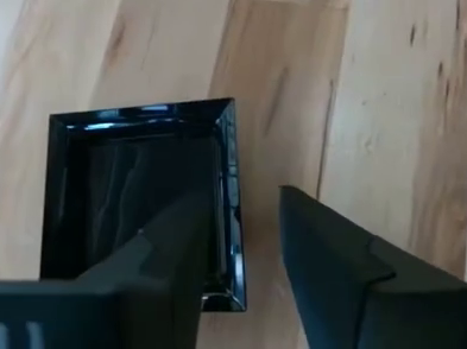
left or right to line up w/ the square plate at column 133, row 201?
Answer: left
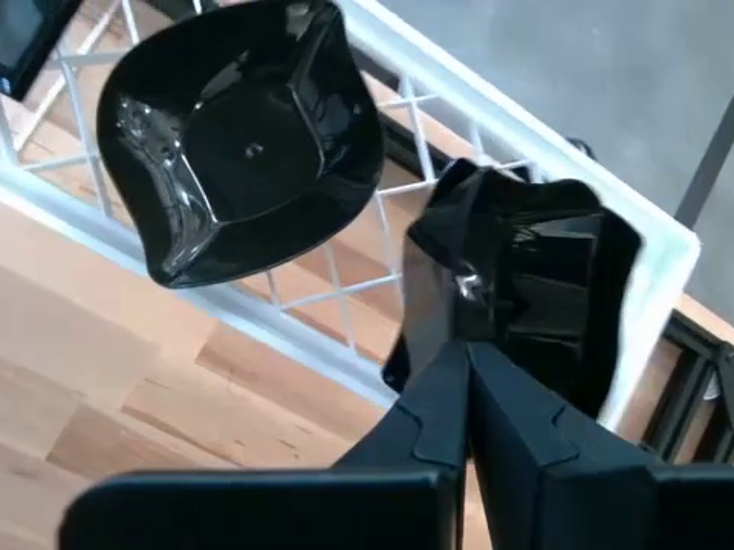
left or right to line up w/ the glossy black square-cornered mini plate at column 539, row 298?
Answer: right
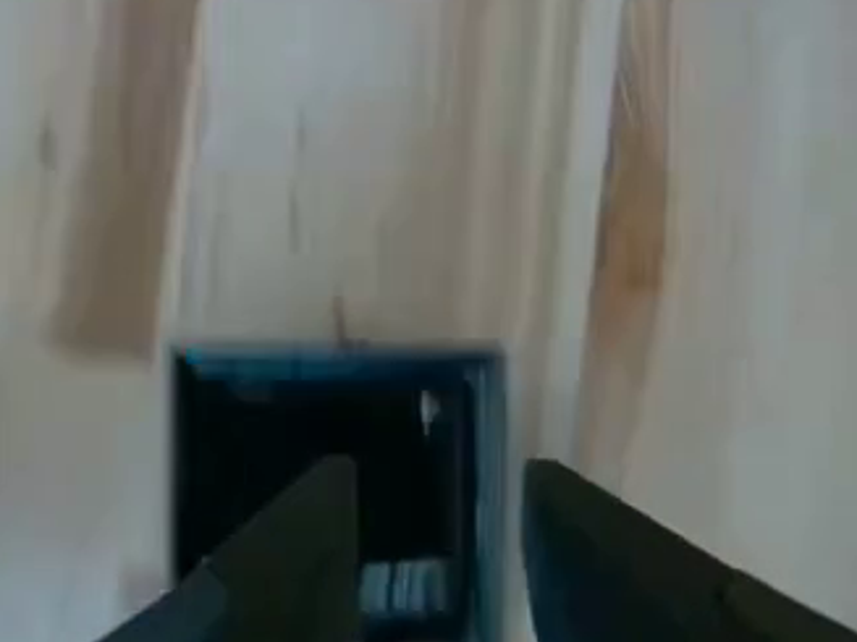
left or right to line up w/ the small square plate at column 276, row 444?
Answer: left
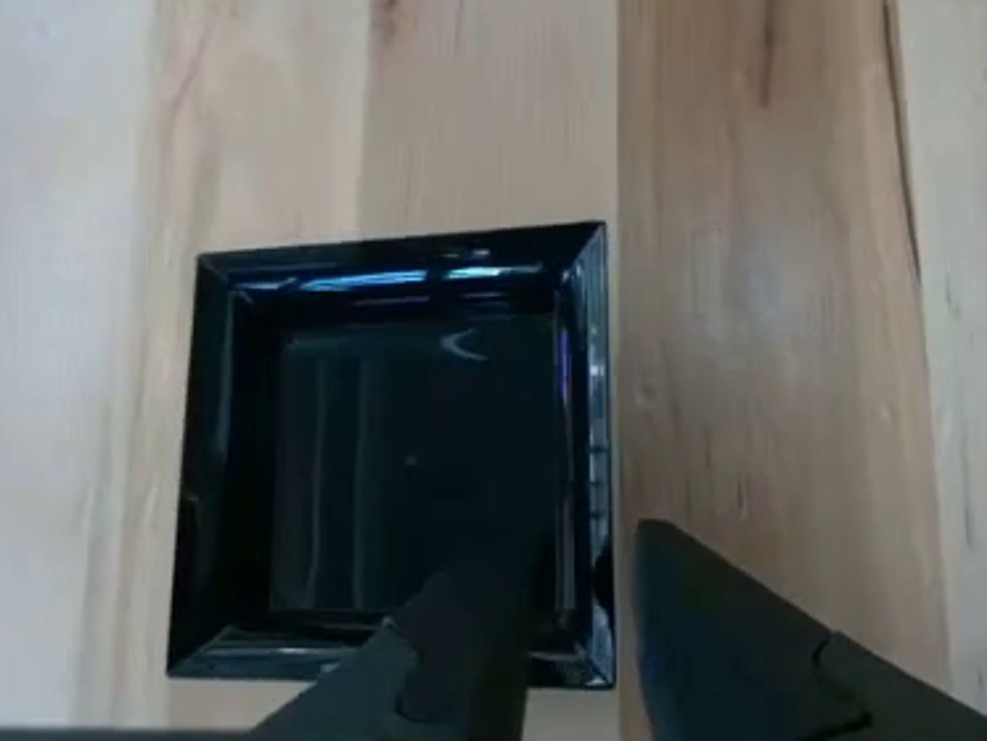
left or right to line up w/ the small square plate at column 392, row 448?
Answer: left
